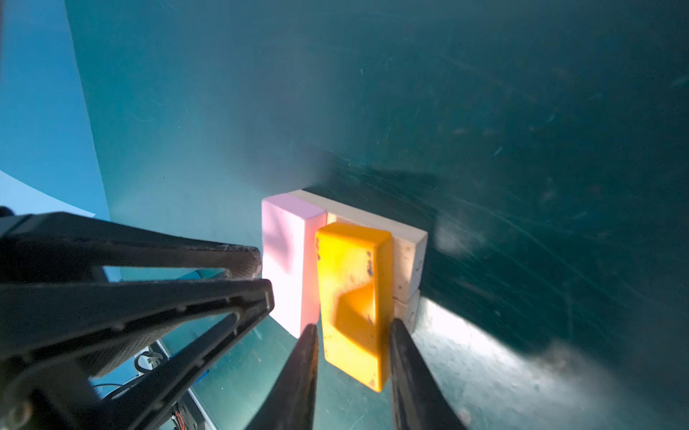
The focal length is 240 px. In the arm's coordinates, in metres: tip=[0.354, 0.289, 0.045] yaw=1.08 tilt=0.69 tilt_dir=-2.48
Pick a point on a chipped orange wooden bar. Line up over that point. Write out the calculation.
Chipped orange wooden bar: at (354, 297)
Spot straight below the gripper: (346, 333)
Gap right in the picture ≈ 0.004 m
Gap up in the picture ≈ 0.017 m
Picture right, in the arm's axes = (cos(yaw), sin(yaw)) = (cos(1.08), sin(1.08)) = (0.471, 0.882)
Picture up, in the arm's axes = (-sin(yaw), cos(yaw)) = (-0.882, 0.471)
Move = gap right × picture right + gap up × picture up = 0.004 × (0.471, 0.882) + 0.017 × (-0.882, 0.471) = (-0.013, 0.012) m
Goal = tip + move = (0.354, 0.289) + (-0.013, 0.012) = (0.341, 0.301) m
Length of the move = √((-0.013)² + 0.012²) = 0.018 m
Lined up before moving (within 0.02 m)? 0.018 < 0.02, so yes
